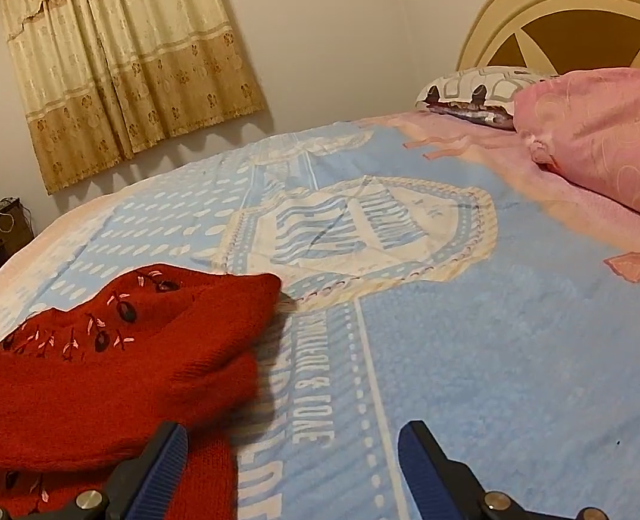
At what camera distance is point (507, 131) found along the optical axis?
77.9cm

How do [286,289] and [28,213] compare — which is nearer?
[286,289]

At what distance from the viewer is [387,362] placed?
0.203 m

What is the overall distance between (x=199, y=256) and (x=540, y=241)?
1.224ft

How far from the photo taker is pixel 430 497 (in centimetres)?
7.6

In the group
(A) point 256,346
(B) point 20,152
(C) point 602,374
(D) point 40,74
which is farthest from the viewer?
(B) point 20,152

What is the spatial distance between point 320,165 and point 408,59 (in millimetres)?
1780

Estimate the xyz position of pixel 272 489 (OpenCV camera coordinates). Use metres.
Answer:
(-0.020, 0.102, 0.138)

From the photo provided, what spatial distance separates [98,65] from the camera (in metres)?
1.706

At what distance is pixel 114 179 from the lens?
210.4 cm

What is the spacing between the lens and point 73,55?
164.3cm

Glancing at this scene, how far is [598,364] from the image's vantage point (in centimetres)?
14.6

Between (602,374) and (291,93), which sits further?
(291,93)

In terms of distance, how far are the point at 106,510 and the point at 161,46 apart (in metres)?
2.342

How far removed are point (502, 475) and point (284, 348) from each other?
0.543 feet

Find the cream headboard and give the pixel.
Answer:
(603, 10)

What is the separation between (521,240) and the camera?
0.312 meters

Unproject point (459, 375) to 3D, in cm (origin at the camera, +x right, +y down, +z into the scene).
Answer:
(7.4, 5.7, 17.6)
